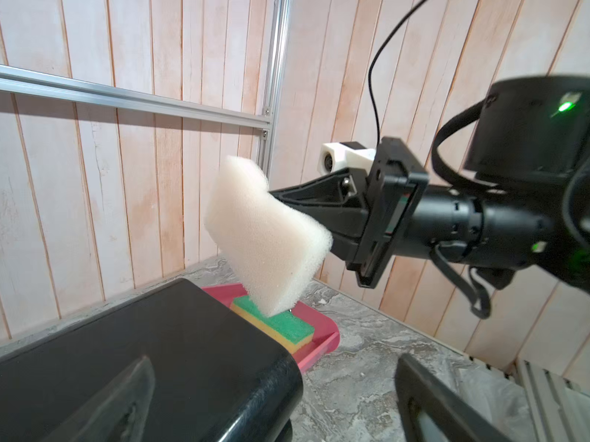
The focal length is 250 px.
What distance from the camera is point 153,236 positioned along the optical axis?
56.1cm

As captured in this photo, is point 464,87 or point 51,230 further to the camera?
point 464,87

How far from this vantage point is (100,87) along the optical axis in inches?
14.70

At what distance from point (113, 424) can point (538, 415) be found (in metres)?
0.641

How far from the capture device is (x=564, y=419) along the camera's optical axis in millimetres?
447

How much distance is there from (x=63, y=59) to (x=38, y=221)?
24.9 centimetres

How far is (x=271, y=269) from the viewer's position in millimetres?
170

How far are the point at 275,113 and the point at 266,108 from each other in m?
0.030

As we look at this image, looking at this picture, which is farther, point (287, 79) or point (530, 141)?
point (287, 79)

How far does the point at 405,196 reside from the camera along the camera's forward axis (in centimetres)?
15.9

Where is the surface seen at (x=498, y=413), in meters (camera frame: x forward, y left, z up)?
(0.432, -0.331, -0.295)

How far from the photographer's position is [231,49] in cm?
60.5

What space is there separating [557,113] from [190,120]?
0.596 meters

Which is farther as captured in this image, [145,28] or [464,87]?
[464,87]

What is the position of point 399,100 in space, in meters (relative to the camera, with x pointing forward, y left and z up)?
(0.598, -0.235, 0.259)

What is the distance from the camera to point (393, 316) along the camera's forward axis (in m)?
0.687

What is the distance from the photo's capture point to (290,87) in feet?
2.365

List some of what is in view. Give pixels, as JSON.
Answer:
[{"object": "green-and-yellow sponge", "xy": [281, 325]}]
